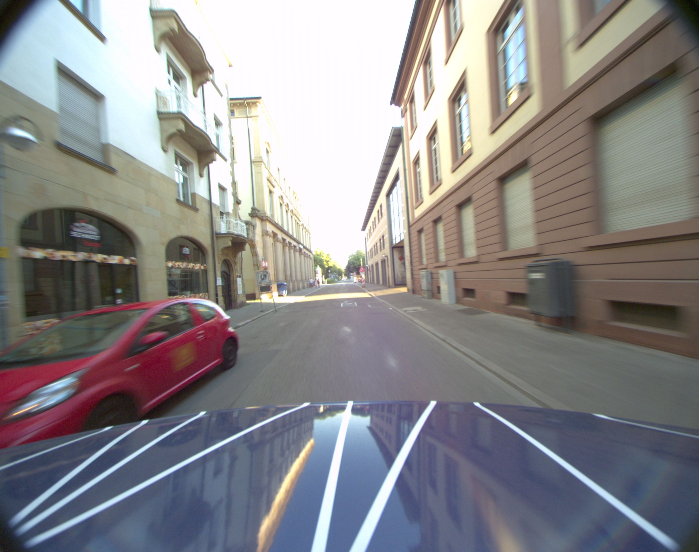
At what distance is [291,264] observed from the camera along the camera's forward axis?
31998mm

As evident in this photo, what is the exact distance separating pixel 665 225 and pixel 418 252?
457 inches

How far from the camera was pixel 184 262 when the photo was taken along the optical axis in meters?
12.7

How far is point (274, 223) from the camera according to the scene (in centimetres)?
2340

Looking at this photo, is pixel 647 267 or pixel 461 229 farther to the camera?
pixel 461 229

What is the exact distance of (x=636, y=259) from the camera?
3.89 meters

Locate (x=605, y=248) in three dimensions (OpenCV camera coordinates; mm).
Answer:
(4441, -520, 4274)

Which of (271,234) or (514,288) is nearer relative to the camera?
(514,288)

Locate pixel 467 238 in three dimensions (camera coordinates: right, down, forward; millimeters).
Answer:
(4548, -1561, 9593)

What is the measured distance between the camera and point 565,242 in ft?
16.7

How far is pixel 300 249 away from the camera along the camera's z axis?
39.3 meters

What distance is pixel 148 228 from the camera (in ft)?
27.8

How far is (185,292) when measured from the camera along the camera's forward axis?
41.9 ft

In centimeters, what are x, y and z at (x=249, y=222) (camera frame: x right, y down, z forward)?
(-750, -418, 1823)

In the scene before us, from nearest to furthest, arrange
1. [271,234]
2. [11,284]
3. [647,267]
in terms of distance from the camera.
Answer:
[647,267] → [11,284] → [271,234]

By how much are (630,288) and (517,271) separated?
8.63ft

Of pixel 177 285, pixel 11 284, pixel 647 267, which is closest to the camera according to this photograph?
pixel 647 267

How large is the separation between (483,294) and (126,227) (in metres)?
11.6

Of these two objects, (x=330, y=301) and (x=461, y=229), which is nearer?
(x=461, y=229)

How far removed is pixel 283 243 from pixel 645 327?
28.4m

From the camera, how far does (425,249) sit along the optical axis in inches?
545

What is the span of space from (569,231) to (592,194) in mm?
776

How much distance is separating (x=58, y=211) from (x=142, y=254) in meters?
2.46
